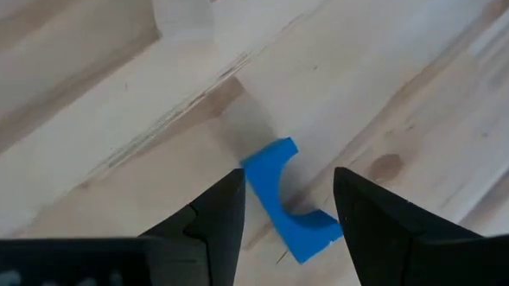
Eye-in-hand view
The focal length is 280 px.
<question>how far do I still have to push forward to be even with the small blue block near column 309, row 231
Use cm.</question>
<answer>Around 2.9 centimetres.</answer>
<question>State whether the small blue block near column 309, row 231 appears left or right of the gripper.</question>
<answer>Right.</answer>
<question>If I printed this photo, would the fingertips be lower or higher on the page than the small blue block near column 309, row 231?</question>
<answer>Higher.</answer>
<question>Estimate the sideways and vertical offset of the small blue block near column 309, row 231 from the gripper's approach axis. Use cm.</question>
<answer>Right by 1.3 centimetres; down by 5.0 centimetres.</answer>
